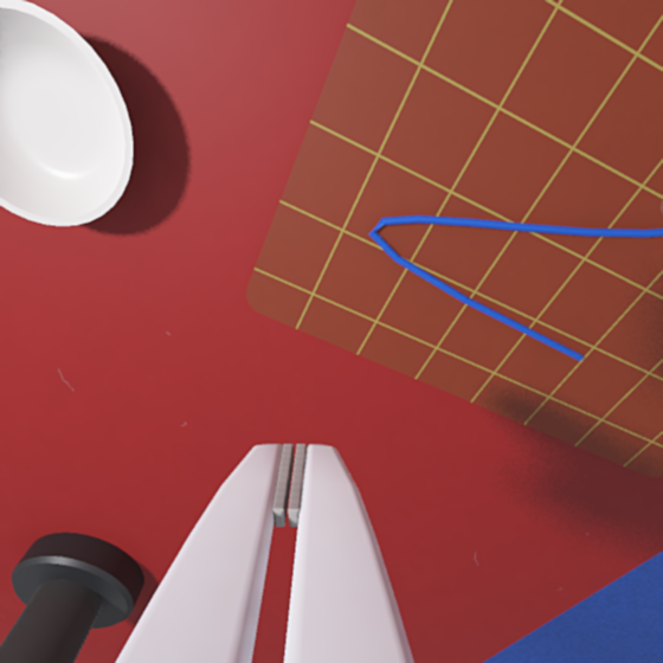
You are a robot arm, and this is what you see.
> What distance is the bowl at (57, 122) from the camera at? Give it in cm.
approximately 17.2 cm
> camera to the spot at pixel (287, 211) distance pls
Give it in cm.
approximately 18.7 cm
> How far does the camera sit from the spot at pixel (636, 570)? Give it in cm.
approximately 136.6 cm
